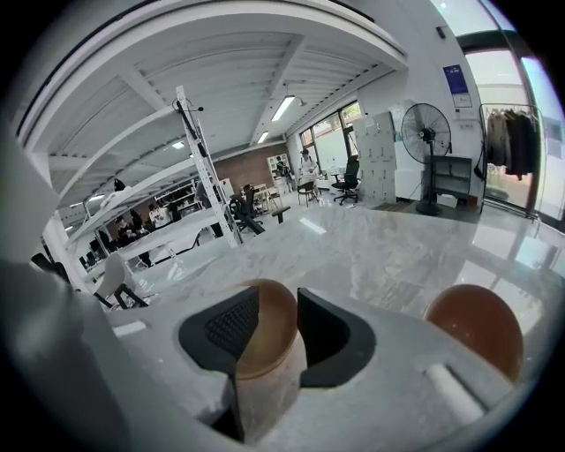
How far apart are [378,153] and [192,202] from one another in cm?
601.2

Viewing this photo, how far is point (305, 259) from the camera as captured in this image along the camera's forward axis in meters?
0.265

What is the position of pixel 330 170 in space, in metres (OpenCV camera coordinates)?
(1.653, -1.656, 3.953)

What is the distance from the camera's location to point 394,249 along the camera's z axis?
0.661 ft

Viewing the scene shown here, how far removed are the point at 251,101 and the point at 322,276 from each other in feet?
12.147

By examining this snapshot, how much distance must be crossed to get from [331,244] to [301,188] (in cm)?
363.7

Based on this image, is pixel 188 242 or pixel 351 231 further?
pixel 188 242

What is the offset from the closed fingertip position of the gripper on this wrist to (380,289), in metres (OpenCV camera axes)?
(0.151, 0.041, 0.043)

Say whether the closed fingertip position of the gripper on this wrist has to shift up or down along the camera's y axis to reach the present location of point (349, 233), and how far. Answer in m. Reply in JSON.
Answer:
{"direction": "up", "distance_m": 0.027}

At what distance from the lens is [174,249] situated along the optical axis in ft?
5.427

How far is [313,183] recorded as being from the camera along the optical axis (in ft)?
12.465

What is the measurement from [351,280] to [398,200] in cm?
305.3

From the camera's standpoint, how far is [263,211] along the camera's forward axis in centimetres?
439.7

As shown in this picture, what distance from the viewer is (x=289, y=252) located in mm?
302

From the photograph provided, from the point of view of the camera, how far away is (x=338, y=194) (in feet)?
12.616

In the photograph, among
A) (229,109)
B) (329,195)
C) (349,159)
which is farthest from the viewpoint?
(329,195)

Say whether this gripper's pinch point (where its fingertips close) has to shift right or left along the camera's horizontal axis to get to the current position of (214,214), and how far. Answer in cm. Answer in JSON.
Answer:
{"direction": "left", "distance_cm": 48.2}

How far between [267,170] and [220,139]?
7.471 ft

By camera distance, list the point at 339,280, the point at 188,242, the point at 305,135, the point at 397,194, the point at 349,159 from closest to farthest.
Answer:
1. the point at 339,280
2. the point at 188,242
3. the point at 397,194
4. the point at 349,159
5. the point at 305,135

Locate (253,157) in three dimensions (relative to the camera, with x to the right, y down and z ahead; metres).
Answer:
(-1.066, -2.779, 5.326)

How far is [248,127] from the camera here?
3.922 m

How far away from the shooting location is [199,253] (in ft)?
4.309

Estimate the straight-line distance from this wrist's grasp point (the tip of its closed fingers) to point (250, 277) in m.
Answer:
0.173

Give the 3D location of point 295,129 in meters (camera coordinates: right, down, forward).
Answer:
(0.684, -3.875, 4.870)

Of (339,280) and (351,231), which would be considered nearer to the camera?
(339,280)

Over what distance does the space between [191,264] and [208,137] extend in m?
4.149

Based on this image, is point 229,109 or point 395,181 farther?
point 229,109
